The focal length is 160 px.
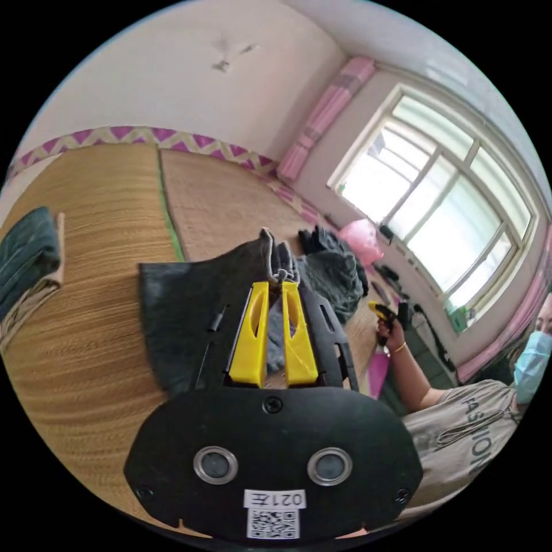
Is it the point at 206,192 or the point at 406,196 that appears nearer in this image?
the point at 206,192

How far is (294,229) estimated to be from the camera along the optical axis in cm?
80.3

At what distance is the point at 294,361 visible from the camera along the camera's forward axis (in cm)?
6.7

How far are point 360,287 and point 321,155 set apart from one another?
154.0 centimetres

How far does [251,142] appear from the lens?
51.87 inches

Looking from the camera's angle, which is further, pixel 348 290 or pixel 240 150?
pixel 240 150

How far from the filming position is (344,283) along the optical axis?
0.579 m

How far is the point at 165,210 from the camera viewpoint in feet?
1.322

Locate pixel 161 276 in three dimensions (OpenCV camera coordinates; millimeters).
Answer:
(-219, -6, 257)

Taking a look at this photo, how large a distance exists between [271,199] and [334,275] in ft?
2.340

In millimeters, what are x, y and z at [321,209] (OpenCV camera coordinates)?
(440, -728, 1541)

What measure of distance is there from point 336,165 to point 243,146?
37.84 inches

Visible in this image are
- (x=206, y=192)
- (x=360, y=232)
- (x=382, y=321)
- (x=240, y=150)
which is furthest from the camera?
(x=240, y=150)

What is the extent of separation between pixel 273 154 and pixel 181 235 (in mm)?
1805

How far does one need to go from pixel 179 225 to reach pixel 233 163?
1.362 m

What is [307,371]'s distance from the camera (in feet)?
0.206

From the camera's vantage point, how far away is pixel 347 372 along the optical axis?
6.2 centimetres

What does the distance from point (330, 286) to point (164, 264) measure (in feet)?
1.589

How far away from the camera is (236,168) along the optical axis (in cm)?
122.4

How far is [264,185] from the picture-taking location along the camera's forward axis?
1.213m

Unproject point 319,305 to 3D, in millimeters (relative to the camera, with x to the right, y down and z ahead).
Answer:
(25, 15, 97)

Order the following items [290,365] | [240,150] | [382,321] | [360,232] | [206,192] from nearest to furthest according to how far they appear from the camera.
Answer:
1. [290,365]
2. [382,321]
3. [206,192]
4. [360,232]
5. [240,150]

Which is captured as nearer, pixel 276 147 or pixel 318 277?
pixel 318 277
